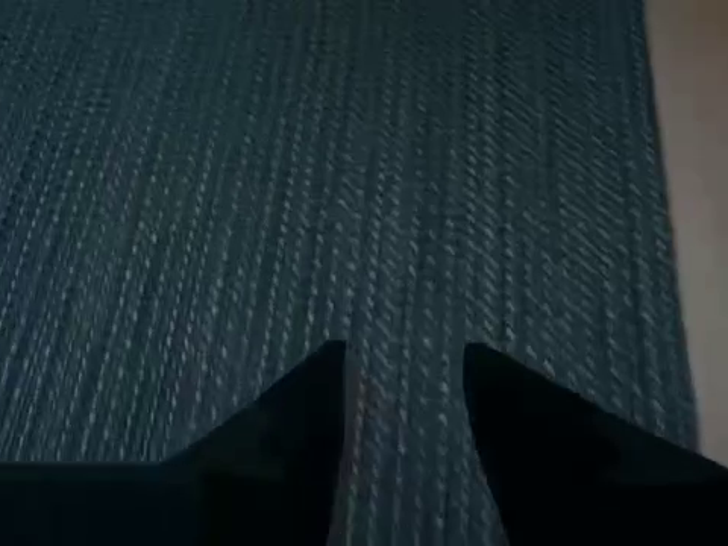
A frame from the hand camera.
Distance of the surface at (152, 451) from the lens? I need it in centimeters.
Roughly 15.4 centimeters

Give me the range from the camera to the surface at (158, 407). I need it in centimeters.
Roughly 16.0 centimeters

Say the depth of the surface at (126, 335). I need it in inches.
Roughly 6.7 inches

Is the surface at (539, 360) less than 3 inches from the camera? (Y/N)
N

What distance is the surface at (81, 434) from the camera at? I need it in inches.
Roughly 6.2 inches

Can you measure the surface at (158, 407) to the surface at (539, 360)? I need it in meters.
Roughly 0.125 meters

